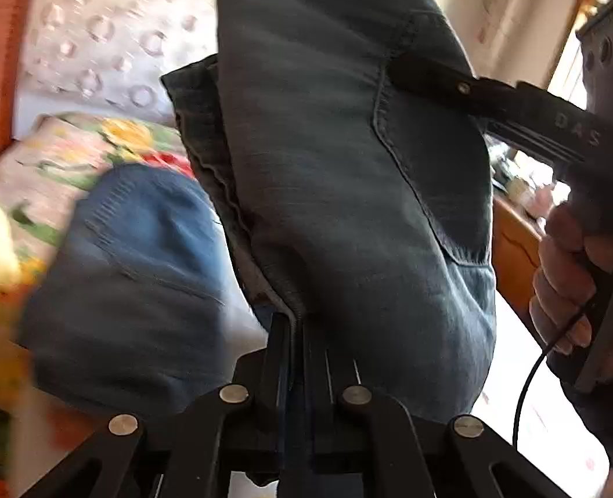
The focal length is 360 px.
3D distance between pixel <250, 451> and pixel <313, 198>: 7.8 centimeters
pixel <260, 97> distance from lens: 12.0 centimeters
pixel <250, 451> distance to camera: 6.7 centimeters
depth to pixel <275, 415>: 7.5 centimeters
